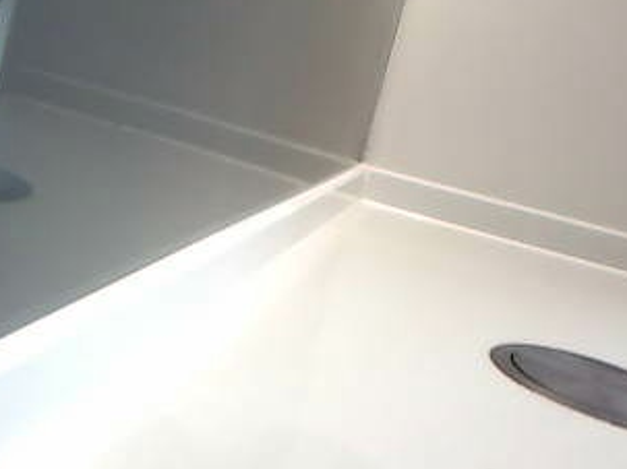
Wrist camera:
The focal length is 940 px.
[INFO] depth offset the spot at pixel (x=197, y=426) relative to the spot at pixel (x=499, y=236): -0.78 m
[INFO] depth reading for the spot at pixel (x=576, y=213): 1.29 m
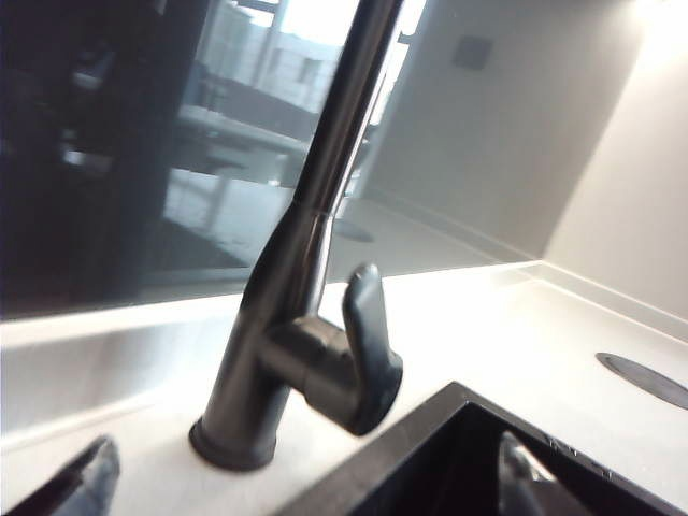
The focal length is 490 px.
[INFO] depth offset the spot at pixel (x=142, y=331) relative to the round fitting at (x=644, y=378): -0.47 m
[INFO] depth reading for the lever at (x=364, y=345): 0.18 m
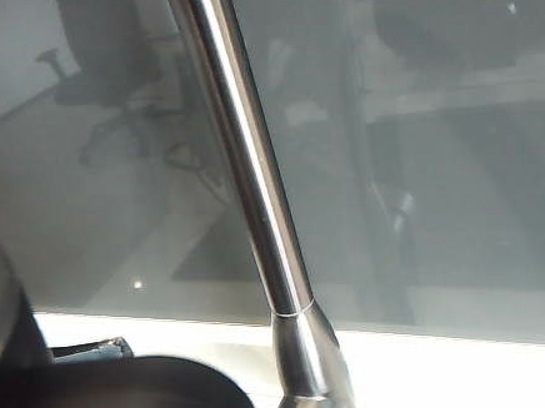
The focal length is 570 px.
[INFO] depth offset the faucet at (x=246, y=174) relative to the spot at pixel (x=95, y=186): -0.14 m
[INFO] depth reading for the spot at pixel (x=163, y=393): 0.08 m
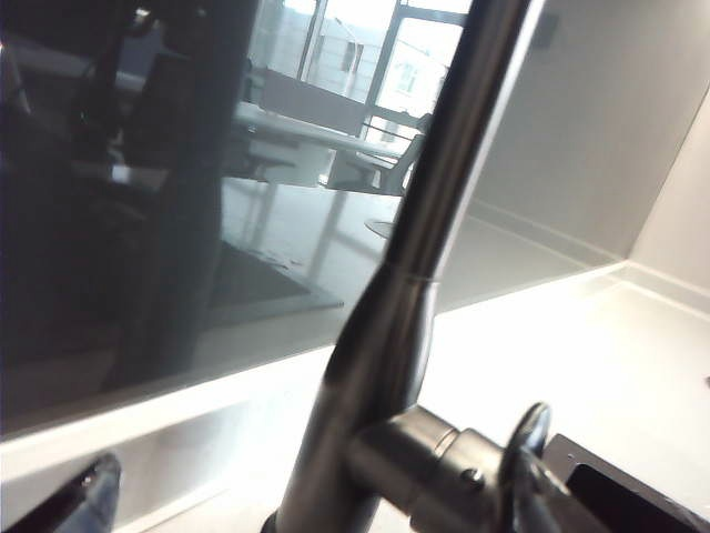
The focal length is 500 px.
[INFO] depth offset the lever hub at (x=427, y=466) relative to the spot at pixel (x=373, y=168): -0.12 m
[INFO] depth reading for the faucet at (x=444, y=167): 0.18 m
